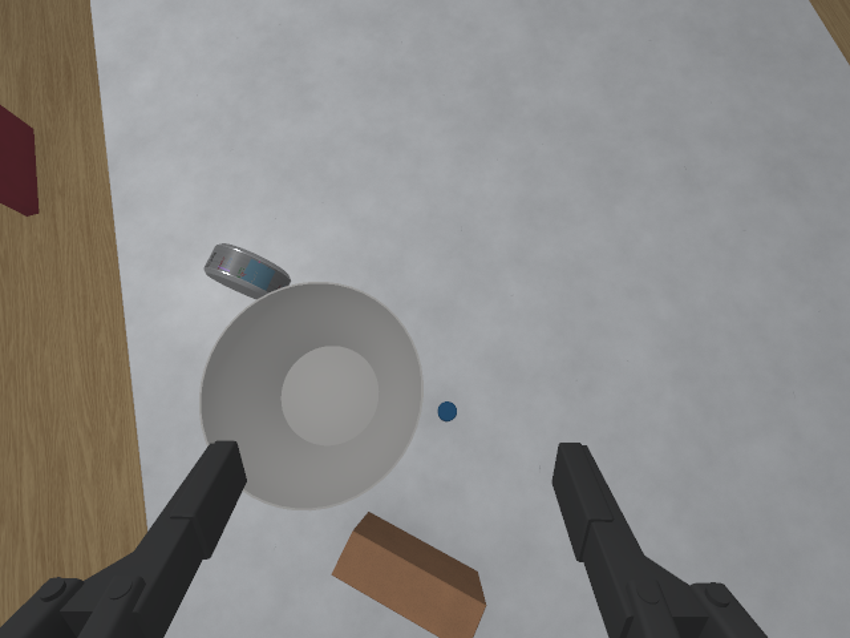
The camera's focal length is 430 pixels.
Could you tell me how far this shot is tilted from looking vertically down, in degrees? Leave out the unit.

14

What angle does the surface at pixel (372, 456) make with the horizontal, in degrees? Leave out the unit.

54

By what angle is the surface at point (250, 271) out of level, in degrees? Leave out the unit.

29

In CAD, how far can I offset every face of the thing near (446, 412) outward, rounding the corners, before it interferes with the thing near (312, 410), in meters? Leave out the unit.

0.02

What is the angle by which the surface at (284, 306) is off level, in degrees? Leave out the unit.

58

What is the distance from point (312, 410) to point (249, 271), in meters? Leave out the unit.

0.16

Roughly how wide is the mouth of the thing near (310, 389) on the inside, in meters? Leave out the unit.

0.21

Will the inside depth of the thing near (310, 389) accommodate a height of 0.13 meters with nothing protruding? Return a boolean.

false

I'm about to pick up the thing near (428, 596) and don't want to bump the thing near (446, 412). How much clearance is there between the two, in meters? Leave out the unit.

0.12

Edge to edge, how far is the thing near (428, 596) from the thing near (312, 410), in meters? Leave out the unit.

0.02

